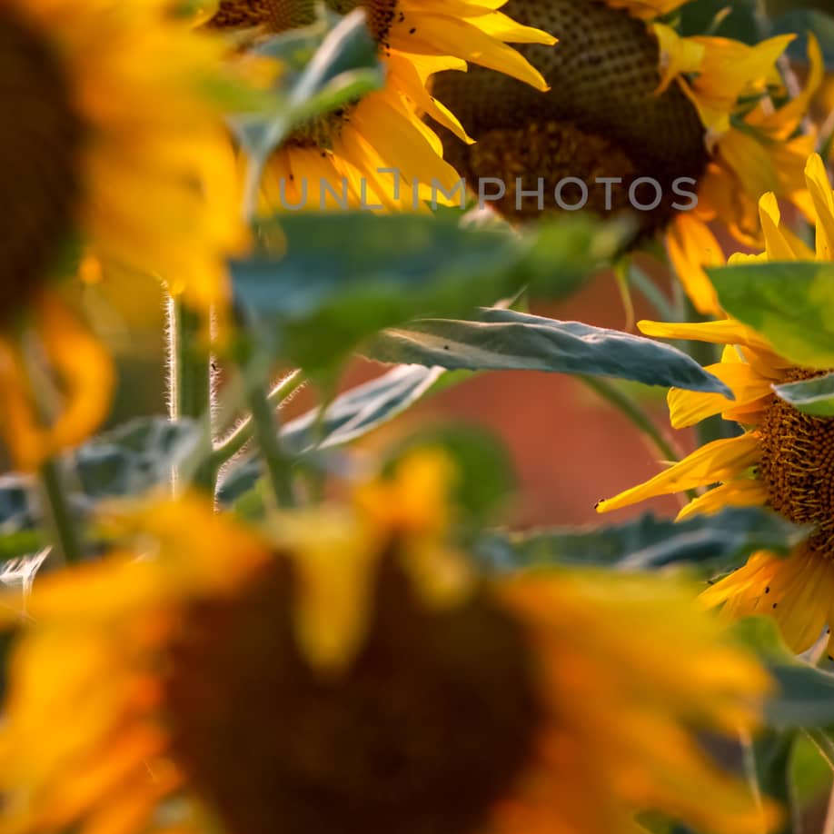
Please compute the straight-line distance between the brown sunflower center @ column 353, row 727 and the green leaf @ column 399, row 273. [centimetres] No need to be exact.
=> 16
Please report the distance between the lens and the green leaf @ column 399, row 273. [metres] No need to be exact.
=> 0.85
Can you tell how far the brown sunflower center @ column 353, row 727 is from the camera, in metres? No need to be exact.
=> 0.90
